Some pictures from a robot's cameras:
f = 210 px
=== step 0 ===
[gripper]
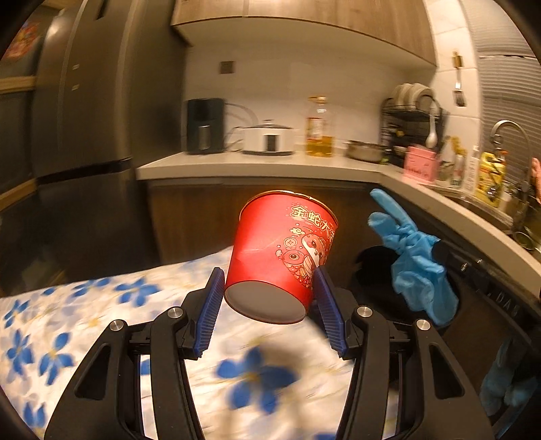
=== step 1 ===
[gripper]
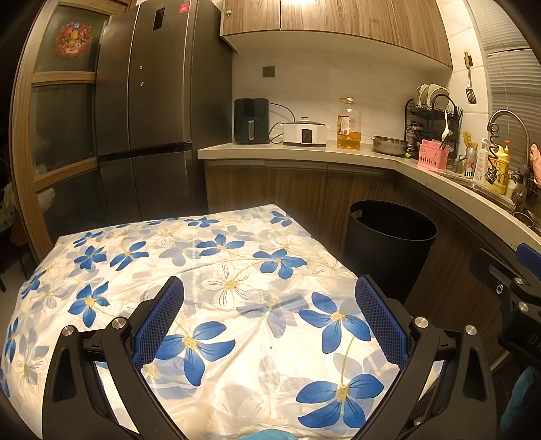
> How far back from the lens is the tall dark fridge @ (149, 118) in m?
0.796 m
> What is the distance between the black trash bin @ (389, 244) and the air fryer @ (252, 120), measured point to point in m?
1.072 m
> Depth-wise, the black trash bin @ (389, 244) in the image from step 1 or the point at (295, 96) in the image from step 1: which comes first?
The black trash bin @ (389, 244) in the image from step 1
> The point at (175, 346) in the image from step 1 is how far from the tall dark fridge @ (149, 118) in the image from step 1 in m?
0.988 m
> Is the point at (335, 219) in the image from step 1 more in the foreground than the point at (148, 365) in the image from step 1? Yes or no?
No
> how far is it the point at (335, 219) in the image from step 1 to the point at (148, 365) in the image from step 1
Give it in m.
0.990 m
